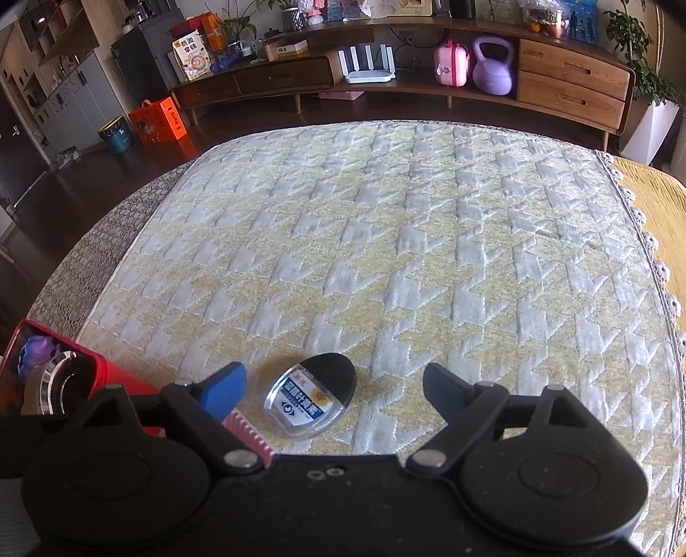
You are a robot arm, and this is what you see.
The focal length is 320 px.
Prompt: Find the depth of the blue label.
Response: 0.159m

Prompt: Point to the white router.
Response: (x=370, y=76)

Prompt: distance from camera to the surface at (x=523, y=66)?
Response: 0.846m

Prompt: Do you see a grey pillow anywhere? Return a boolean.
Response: false

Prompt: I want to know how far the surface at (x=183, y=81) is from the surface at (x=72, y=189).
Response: 1.503m

